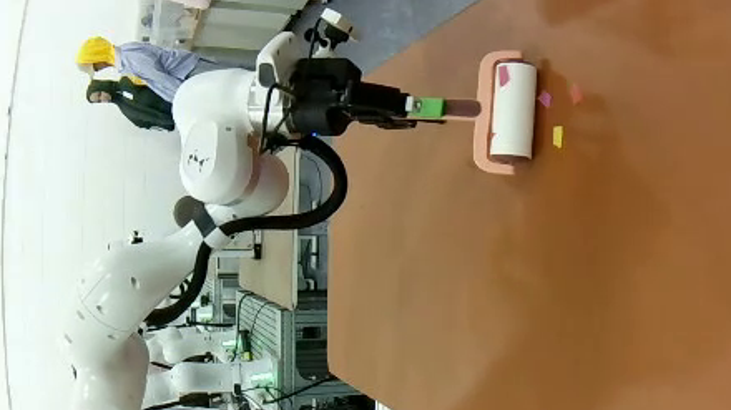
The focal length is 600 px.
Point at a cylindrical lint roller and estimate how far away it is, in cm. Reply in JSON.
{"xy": [515, 78], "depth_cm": 60.7}
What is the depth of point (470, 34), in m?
0.772
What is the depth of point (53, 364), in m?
3.352
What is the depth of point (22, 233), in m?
3.255
